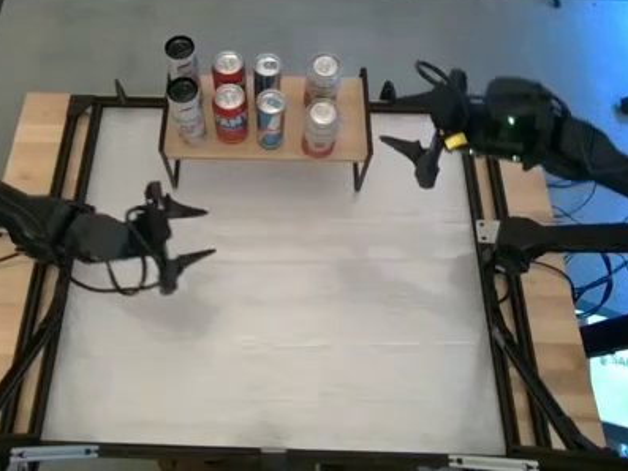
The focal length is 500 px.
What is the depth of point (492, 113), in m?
0.638
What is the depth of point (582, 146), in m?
0.624
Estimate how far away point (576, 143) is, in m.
0.625
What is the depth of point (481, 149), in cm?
70.3
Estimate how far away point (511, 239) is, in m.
0.913
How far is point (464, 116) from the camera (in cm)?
69.0
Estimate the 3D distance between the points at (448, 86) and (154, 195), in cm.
48.3
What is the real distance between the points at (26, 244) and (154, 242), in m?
0.296
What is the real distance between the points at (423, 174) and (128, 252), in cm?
44.9
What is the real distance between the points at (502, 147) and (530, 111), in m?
0.080
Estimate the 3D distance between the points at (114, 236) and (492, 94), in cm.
53.0
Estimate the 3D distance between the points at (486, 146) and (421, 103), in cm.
13.1
